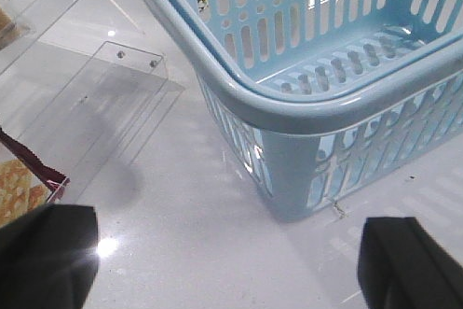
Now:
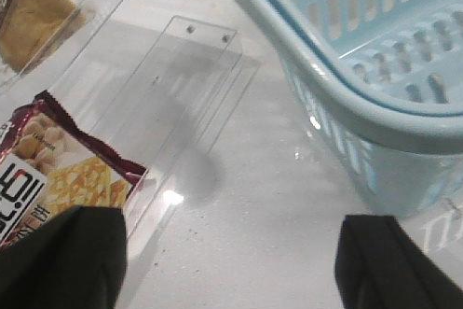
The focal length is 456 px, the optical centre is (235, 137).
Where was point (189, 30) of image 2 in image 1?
[119, 55]
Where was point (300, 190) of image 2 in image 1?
[212, 198]
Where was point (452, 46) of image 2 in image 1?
[345, 79]
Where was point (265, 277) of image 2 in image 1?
[175, 275]
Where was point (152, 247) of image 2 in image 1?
hidden
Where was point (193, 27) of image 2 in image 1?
[123, 53]
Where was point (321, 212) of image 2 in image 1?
[230, 217]
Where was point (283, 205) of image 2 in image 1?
[196, 211]
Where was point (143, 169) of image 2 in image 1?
[63, 177]
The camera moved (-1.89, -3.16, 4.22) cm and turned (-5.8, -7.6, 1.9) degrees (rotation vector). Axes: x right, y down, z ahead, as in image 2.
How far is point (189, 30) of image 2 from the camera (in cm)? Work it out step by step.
In image 1: (119, 55)
Lens distortion: small
Corrected for the turn = (119, 55) rotated by (5.8, 7.6, -1.9) degrees = (176, 12)
Parallax in y = 12 - 30 = -18 px
Pixels from centre = 12 - 137 = -125 px
Depth = (focal length · move down - pixels from centre · move ahead) / parallax = (456 · (-3.16) - (-125) · 4.22) / (-18) = (-1440.96 - (-527.5)) / (-18) = -913.46 / (-18) = 50.7 cm
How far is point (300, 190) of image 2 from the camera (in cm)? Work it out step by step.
In image 1: (212, 198)
Lens distortion: small
Corrected for the turn = (212, 198) rotated by (5.8, 7.6, -1.9) degrees = (274, 151)
Parallax in y = 151 - 190 = -39 px
Pixels from centre = 151 - 137 = 14 px
Depth = (focal length · move down - pixels from centre · move ahead) / parallax = (456 · (-3.16) - 14 · 4.22) / (-39) = (-1440.96 - 59.08) / (-39) = -1500.04 / (-39) = 38.5 cm
